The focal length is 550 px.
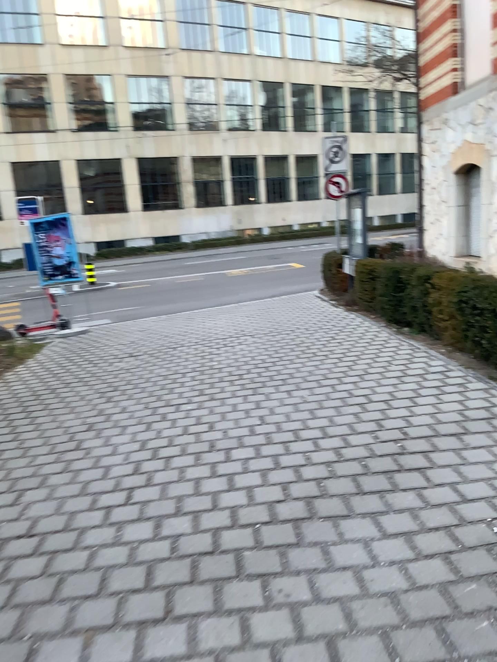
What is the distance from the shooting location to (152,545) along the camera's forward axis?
8.72 ft

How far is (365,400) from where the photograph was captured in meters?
4.43

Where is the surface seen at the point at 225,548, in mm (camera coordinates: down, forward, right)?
(1055, 2588, -104)

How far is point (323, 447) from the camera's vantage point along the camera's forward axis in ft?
11.9

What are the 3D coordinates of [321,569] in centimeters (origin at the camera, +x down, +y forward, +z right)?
(106, 238, 32)

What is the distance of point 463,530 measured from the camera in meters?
2.58

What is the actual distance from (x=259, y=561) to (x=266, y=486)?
27.7 inches

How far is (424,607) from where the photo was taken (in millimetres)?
2098

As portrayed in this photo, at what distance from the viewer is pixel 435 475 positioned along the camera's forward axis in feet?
10.2

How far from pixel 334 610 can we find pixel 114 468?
1924 millimetres

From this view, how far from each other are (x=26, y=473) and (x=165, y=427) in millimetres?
1065

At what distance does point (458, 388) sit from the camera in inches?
179

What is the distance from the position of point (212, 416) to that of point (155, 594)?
7.14 ft

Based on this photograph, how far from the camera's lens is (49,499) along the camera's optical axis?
3.27 m

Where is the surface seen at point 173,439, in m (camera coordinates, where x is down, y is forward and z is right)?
(0.84, 4.01, -0.54)

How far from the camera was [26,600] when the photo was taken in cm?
235

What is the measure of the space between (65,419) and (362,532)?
119 inches
